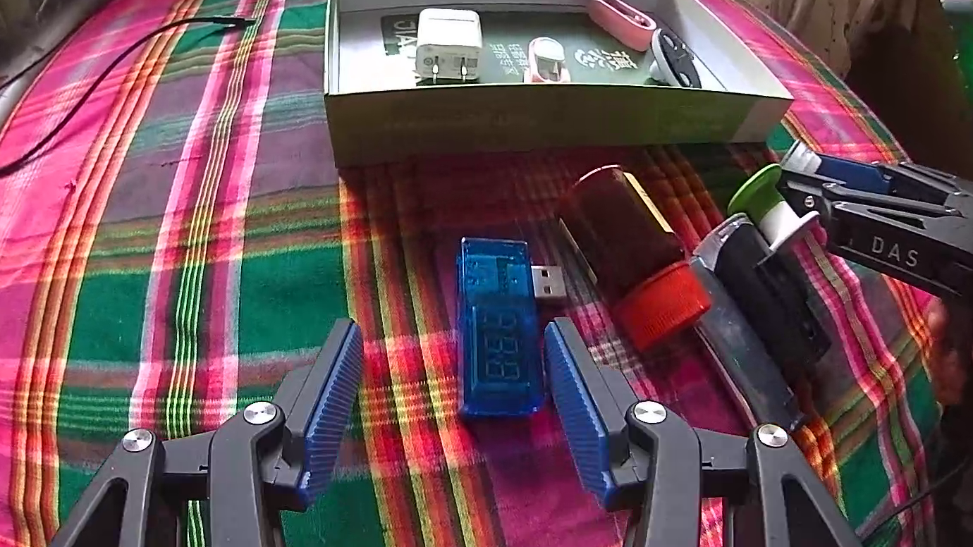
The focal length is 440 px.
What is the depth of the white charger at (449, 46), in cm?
20.7
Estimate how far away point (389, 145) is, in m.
0.164
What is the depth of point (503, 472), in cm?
10.5
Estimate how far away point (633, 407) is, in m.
0.075
